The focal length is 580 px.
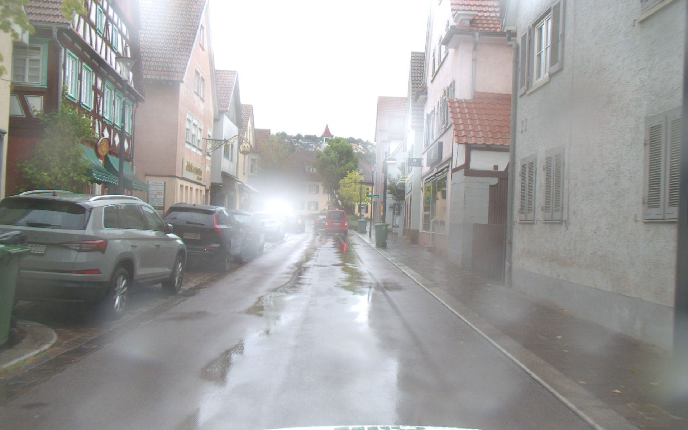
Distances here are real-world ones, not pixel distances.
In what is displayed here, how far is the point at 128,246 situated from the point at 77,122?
34.0 ft

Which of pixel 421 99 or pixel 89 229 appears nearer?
pixel 89 229

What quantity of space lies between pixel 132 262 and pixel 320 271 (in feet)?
26.9

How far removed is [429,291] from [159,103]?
21372 mm

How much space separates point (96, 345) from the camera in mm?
7240

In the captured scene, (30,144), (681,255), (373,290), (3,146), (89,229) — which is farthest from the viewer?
(30,144)

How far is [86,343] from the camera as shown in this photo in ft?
23.8

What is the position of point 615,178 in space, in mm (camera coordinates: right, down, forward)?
(3699, -443, 8052)

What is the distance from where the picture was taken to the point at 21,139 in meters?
15.8

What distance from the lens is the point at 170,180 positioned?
28.7 m

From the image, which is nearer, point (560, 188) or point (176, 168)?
point (560, 188)

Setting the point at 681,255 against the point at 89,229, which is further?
the point at 89,229

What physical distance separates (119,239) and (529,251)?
25.0ft

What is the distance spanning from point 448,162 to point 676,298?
15350 mm

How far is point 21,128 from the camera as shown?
51.9ft

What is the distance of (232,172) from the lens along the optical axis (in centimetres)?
4278

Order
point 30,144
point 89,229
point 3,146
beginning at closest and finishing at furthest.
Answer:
point 89,229, point 3,146, point 30,144

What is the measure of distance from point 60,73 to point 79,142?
187cm

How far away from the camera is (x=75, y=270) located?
286 inches

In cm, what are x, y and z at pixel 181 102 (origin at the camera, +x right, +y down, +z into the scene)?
(-844, -522, 2906)

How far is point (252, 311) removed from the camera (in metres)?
9.00

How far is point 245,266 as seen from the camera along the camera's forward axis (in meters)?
16.7

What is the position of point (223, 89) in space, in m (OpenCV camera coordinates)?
(-8.80, -8.14, 40.36)
